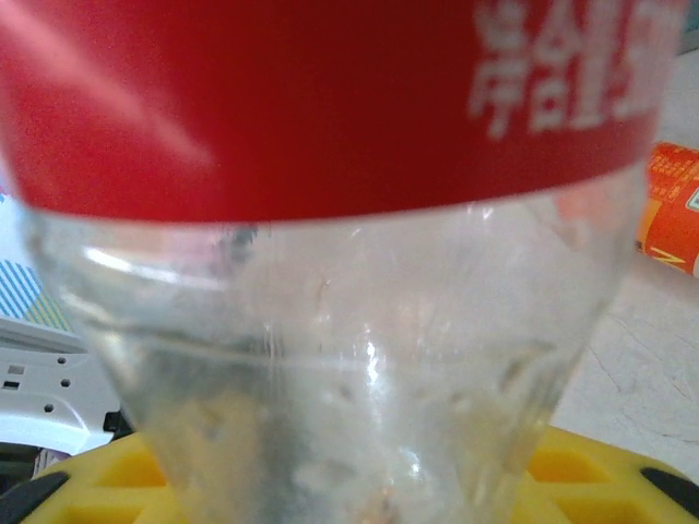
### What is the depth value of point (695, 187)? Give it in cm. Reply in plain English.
Looking through the camera, point (695, 187) is about 20.2 cm away.

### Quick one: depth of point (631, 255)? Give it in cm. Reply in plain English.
The range from the camera to point (631, 255) is 26.0 cm.

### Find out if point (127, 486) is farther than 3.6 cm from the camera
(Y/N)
Y

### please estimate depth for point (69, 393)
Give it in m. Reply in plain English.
From the viewpoint of this photo, point (69, 393) is 0.291 m away.

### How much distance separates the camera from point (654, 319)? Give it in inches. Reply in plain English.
The distance between the lens and point (654, 319) is 9.4 in.

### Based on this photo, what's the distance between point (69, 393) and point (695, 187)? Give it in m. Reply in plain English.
The real-world distance between point (69, 393) and point (695, 187) is approximately 0.387 m.

